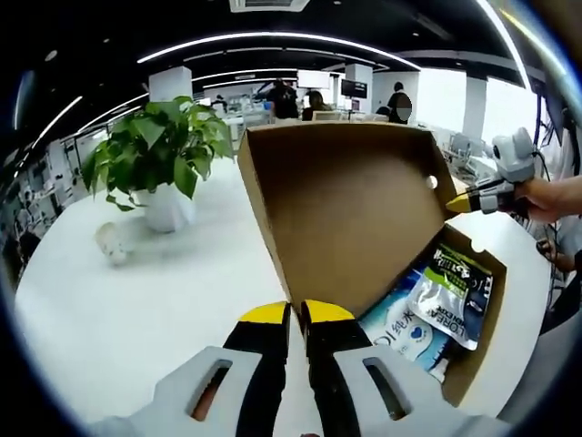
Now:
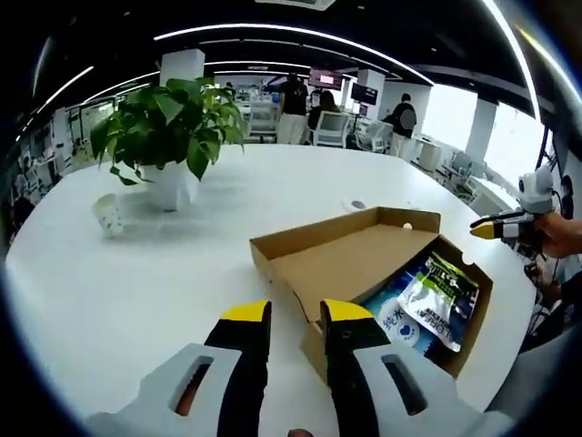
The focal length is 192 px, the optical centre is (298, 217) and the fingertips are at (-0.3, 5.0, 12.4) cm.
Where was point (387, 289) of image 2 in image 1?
[394, 290]
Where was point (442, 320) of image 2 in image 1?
[455, 317]
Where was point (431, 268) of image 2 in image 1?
[440, 261]
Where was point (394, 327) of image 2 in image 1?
[404, 331]
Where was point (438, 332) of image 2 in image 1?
[452, 331]
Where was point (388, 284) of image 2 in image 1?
[395, 285]
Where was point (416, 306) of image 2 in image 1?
[427, 306]
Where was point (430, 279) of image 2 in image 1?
[440, 274]
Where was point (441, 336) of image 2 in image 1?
[455, 335]
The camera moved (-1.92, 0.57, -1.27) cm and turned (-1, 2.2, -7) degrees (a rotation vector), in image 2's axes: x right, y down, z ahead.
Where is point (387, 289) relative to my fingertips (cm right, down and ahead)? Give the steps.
Same point in image 1: (394, 290)
Lens distortion: large, but it has little effect on this depth
Corrected for the turn = (394, 290) rotated by (1, -2.2, 7) degrees = (375, 295)
Disparity in x = 375 - 387 = -12 px
Pixels from centre = 375 - 298 = 77 px
Depth = (focal length · move right - pixels from centre · move ahead) / disparity = (192 · (-1.92) - 77 · (-1.27)) / (-12) = (-368.64 - (-97.79)) / (-12) = -270.85 / (-12) = 22.6 cm
Right of the camera ≈ 12.1 cm
Down from the camera ≈ 9.7 cm
Offset = (right, down, depth) - fingertips = (12.1, 9.7, 22.6) - (-0.3, 5.0, 12.4) = (12.4, 4.7, 10.2) cm
Between the fingers? no
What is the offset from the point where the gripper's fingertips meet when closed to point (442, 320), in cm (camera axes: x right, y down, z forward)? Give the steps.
Same point in image 1: (455, 317)
Lens distortion: large, but it has little effect on this depth
Corrected for the turn = (455, 317) rotated by (1, -2.2, 7) degrees = (429, 327)
Disparity in x = 429 - 442 = -13 px
Pixels from centre = 429 - 298 = 131 px
Depth = (focal length · move right - pixels from centre · move ahead) / disparity = (192 · (-1.92) - 131 · (-1.27)) / (-13) = (-368.64 - (-166.37)) / (-13) = -202.27 / (-13) = 15.6 cm
Right of the camera ≈ 17.3 cm
Down from the camera ≈ 12.3 cm
Offset = (right, down, depth) - fingertips = (17.3, 12.3, 15.6) - (-0.3, 5.0, 12.4) = (17.6, 7.3, 3.2) cm
Between the fingers? no
